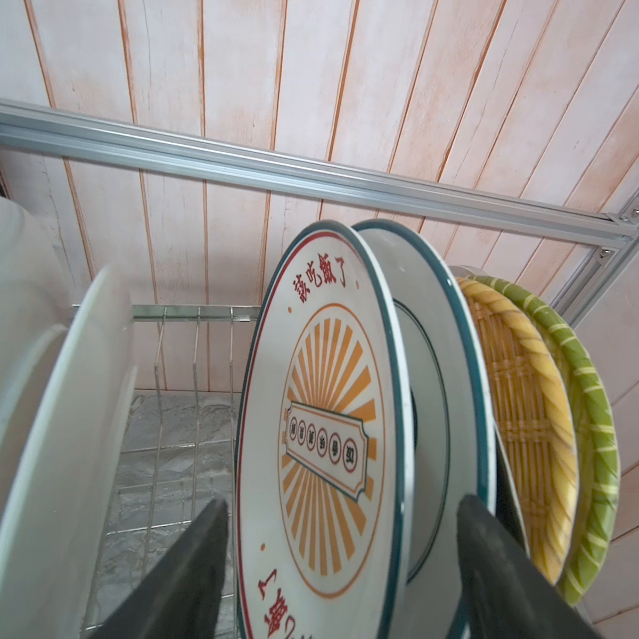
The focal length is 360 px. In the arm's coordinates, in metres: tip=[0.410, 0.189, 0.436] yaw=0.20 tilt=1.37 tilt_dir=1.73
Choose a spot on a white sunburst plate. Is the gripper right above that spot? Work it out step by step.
White sunburst plate: pixel (326, 427)
Spot straight below the gripper: (314, 608)
Gap right in the picture ≈ -0.004 m
Gap up in the picture ≈ 0.052 m
Picture right, in the arm's axes = (cos(yaw), sin(yaw)) = (cos(0.20), sin(0.20)) = (0.980, 0.199)
Picture up, in the arm's axes = (-sin(yaw), cos(yaw)) = (-0.199, 0.980)
Move = gap right × picture right + gap up × picture up = -0.004 × (0.980, 0.199) + 0.052 × (-0.199, 0.980) = (-0.014, 0.050) m
Goal = tip + move = (0.410, 0.189) + (-0.014, 0.050) = (0.396, 0.239) m
Length of the move = √((-0.014)² + 0.050²) = 0.052 m
Lined up (within 0.02 m)? 0.052 ≥ 0.02, so no
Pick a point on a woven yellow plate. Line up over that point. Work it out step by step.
Woven yellow plate: pixel (528, 389)
Spot straight below the gripper: (314, 608)
Gap right in the picture ≈ 0.078 m
Gap up in the picture ≈ 0.057 m
Picture right, in the arm's axes = (cos(yaw), sin(yaw)) = (cos(0.20), sin(0.20)) = (0.980, 0.199)
Picture up, in the arm's axes = (-sin(yaw), cos(yaw)) = (-0.199, 0.980)
Move = gap right × picture right + gap up × picture up = 0.078 × (0.980, 0.199) + 0.057 × (-0.199, 0.980) = (0.065, 0.071) m
Goal = tip + move = (0.410, 0.189) + (0.065, 0.071) = (0.475, 0.260) m
Length of the move = √(0.065² + 0.071²) = 0.096 m
Already lined up (within 0.02 m)? 0.096 ≥ 0.02, so no
